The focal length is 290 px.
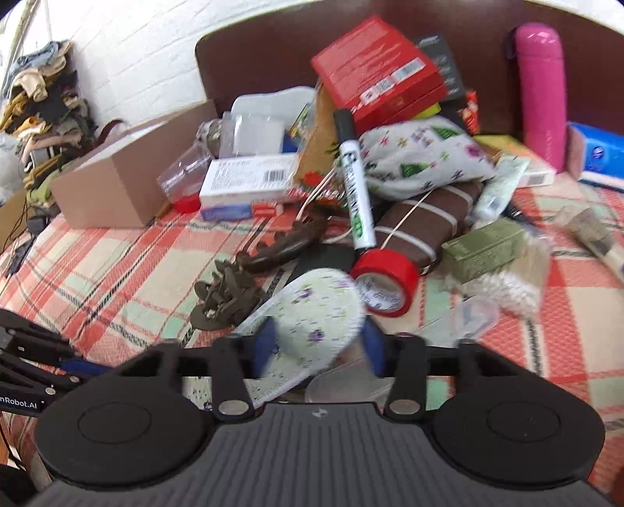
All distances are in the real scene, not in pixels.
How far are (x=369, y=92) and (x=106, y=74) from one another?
73.9 cm

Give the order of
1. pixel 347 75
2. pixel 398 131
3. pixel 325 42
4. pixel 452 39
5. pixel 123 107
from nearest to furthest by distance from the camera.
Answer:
1. pixel 398 131
2. pixel 347 75
3. pixel 452 39
4. pixel 325 42
5. pixel 123 107

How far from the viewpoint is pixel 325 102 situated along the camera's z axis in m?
0.306

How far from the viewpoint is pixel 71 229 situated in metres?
0.462

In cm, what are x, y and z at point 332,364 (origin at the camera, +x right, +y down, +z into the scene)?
(0.8, 7.1, 17.7)

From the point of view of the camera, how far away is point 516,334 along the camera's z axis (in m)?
0.161

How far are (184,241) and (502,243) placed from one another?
321 millimetres

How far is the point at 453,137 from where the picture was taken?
231 mm

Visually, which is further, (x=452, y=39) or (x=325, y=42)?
(x=325, y=42)

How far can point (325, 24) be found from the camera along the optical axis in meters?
0.332

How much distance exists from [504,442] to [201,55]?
613 millimetres

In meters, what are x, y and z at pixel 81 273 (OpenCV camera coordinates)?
(-0.351, 0.031, 0.323)

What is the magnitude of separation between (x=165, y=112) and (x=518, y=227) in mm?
693

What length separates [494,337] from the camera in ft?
0.543

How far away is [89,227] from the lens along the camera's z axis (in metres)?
0.426

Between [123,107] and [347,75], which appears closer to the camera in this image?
[347,75]

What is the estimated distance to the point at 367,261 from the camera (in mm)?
187

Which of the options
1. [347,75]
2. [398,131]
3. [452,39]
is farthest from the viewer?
[452,39]

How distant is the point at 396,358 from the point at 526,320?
0.481 ft

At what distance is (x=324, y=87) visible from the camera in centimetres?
31.9

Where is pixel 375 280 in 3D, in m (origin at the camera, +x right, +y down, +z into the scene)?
(0.037, 0.018, 0.189)

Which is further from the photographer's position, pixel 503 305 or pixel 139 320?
pixel 139 320

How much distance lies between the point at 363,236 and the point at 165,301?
19.0cm
